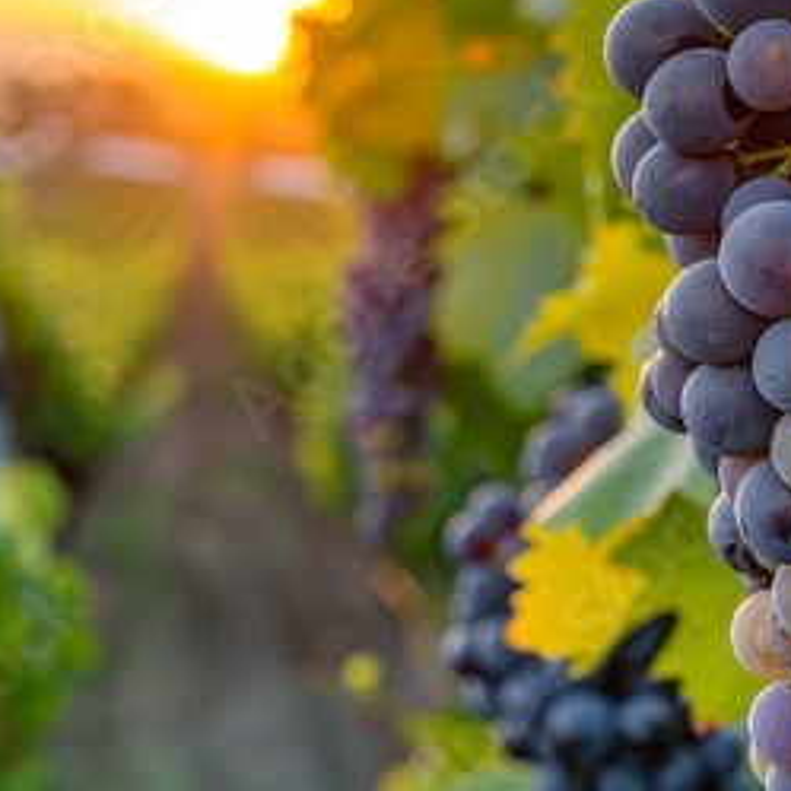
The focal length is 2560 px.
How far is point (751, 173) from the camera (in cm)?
31.7
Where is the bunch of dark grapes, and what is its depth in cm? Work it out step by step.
Position in the image: (392, 354)
Edge pixels: (385, 541), (417, 173)
Span in the image = √((417 - 385)² + (541 - 173)²) = 369 px
True span ≈ 13.7 cm
Distance = focal length · true span / span in the image = 2560 · 13.7 / 369 = 95.0 cm
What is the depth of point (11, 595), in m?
1.242
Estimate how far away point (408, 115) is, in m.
0.855
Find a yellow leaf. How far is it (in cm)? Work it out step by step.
Position in the image: (605, 303)
Edge pixels: (579, 347), (646, 227)
Span in the image = √((646 - 579)² + (347 - 227)²) = 137 px
True span ≈ 2.4 cm
Distance = focal length · true span / span in the image = 2560 · 2.4 / 137 = 44.8 cm
